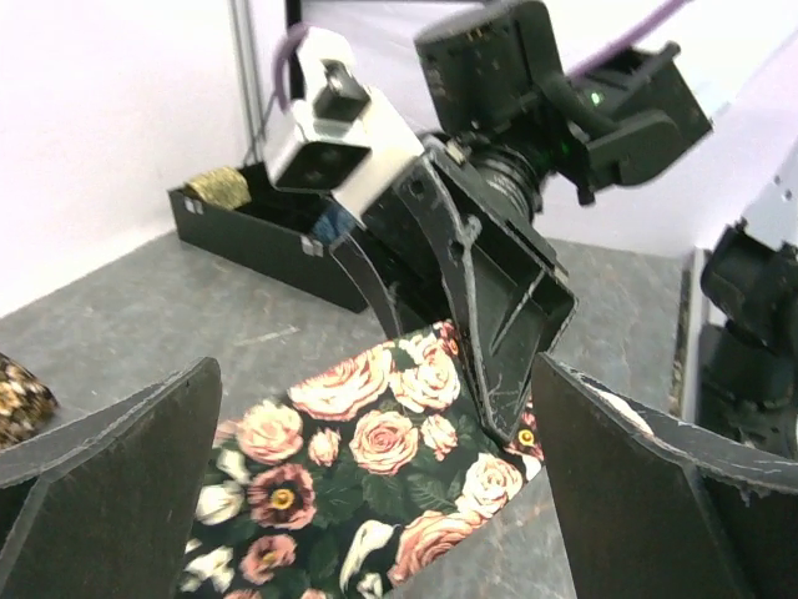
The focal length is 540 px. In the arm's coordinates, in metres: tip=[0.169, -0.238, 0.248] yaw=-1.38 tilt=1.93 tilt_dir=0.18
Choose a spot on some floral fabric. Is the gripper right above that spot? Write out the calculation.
Floral fabric: at (359, 473)
Where the gripper would land: (386, 524)
Error right in the image ≈ -0.009 m
Error up in the image ≈ 0.014 m
Image right, in the arm's axes = (cos(yaw), sin(yaw)) = (cos(-1.38), sin(-1.38)) = (0.190, -0.982)
Image up, in the arm's axes = (-sin(yaw), cos(yaw)) = (0.982, 0.190)
Move = error right × image right + error up × image up = -0.009 × (0.190, -0.982) + 0.014 × (0.982, 0.190) = (0.012, 0.011) m
New position = tip + move = (0.169, -0.238) + (0.012, 0.011) = (0.181, -0.227) m
Distance to move = √(0.012² + 0.011²) = 0.016 m
Lined up (within 0.02 m)? 0.016 < 0.02, so yes
